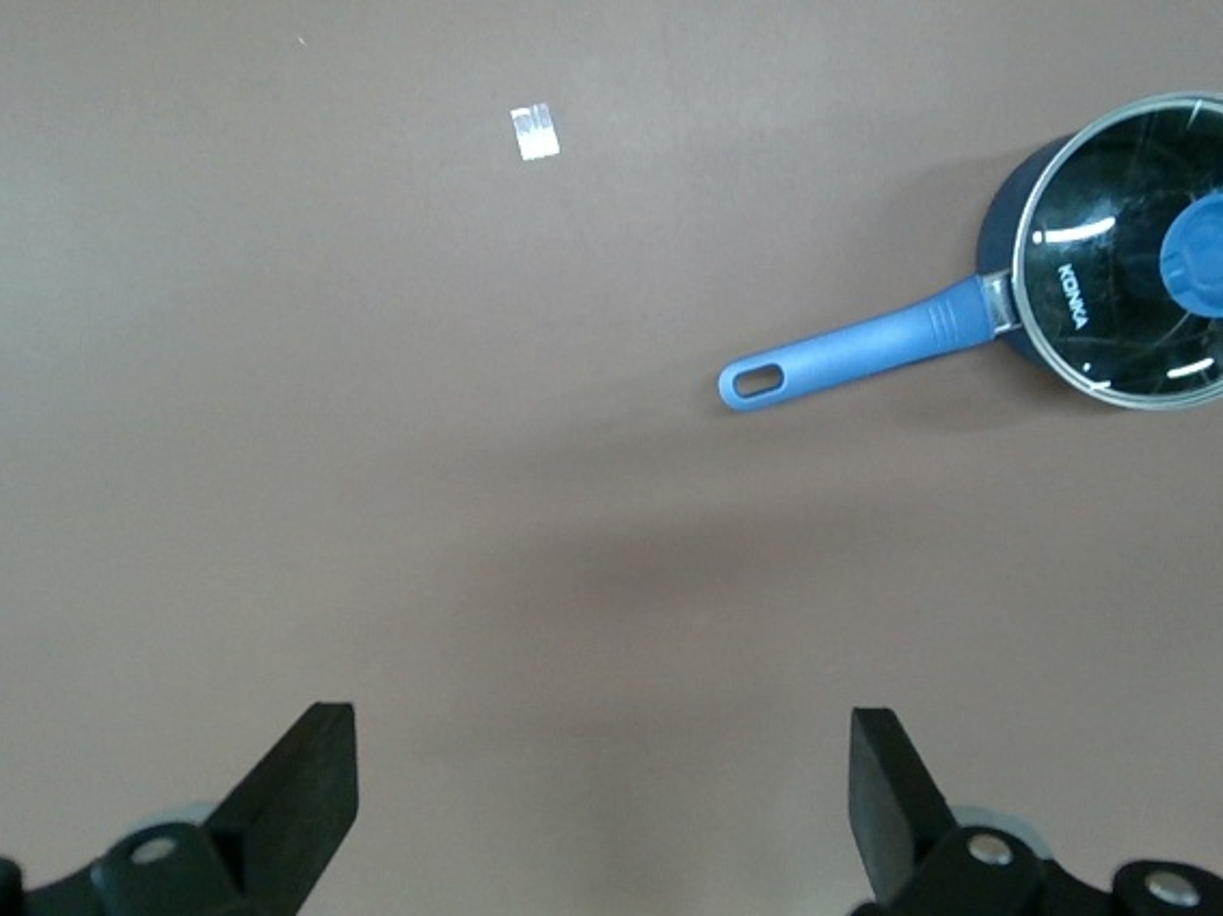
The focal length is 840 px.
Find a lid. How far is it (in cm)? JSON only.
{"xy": [1174, 234], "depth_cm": 41.4}
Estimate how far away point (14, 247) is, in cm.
55.9
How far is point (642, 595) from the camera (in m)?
0.585
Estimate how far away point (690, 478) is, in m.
0.570
